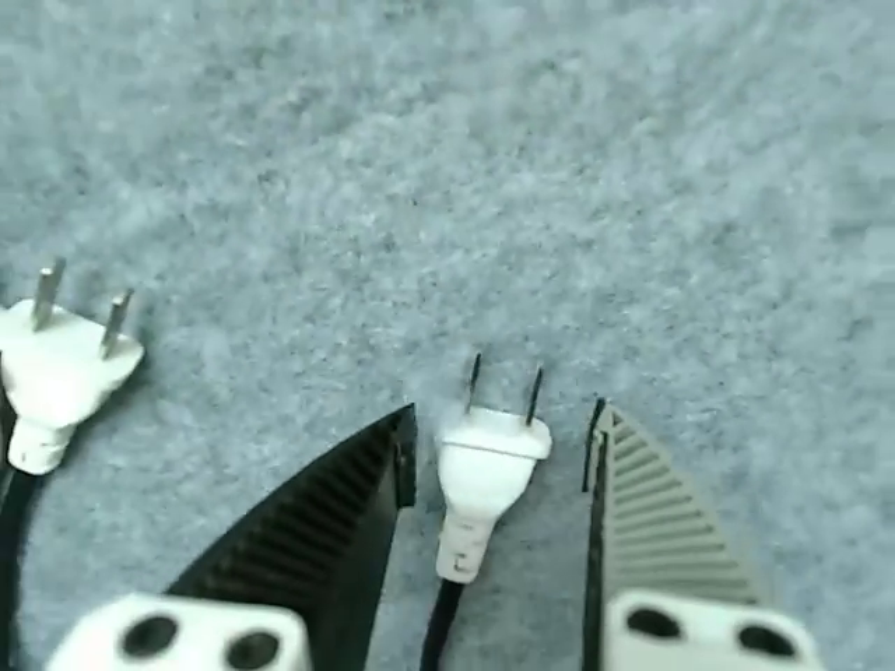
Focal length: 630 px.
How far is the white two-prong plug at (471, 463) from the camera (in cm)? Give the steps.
Real size ≈ 2.0 cm
Opposite edges: (438, 444), (522, 494)
Size in pixels = sqrt((522 - 438)^2 + (494 - 444)^2) = 98 px
Distance = focal length * real size / size in pixels = 630 * 2.0 / 98 = 12.9 cm
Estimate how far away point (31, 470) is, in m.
0.135
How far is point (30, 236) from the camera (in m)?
0.119
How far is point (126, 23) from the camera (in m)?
0.102
